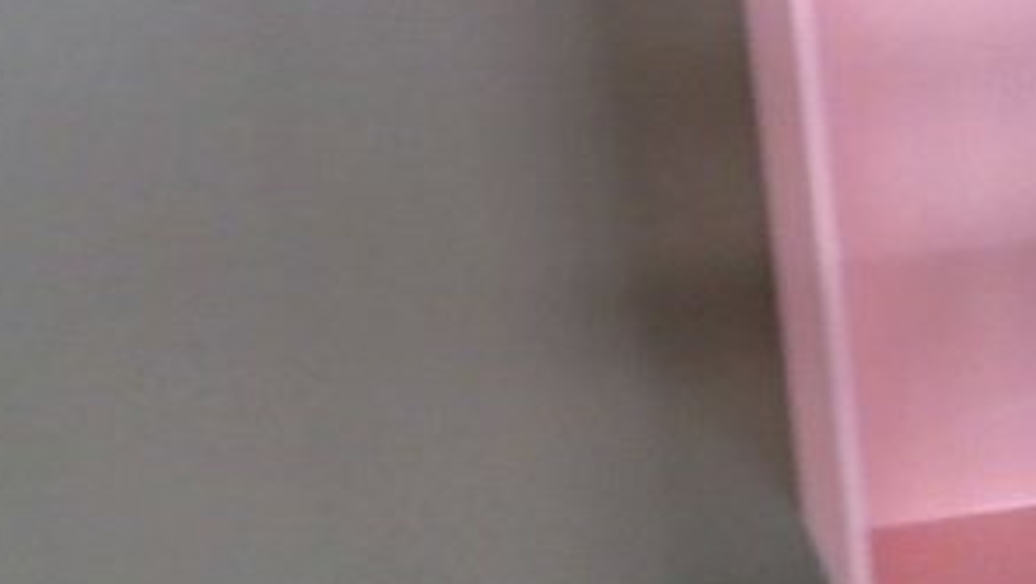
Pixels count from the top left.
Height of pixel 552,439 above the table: 0 mm
